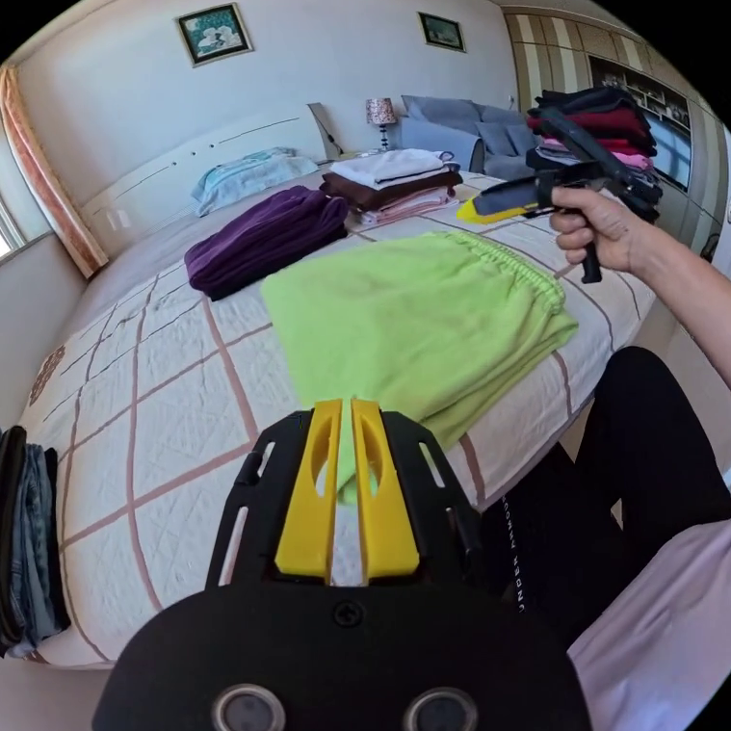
the depth at the quilted bed at column 160, row 398? Round it. 0.36 m.
How much farther than the point at column 408, row 536 is the point at column 264, row 355 from the camera? Round it. 0.32 m.
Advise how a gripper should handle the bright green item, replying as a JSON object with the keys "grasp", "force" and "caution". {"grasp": "pinch a folded edge, taking all the layers together", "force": "gentle but firm enough that the fabric doesn't slip", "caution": "lift slowly so it doesn't unfold or drag the bedspread"}
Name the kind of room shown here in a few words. A bedroom
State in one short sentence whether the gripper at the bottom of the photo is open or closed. The gripper is nearly closed, with only a narrow gap between its yellow jaws.
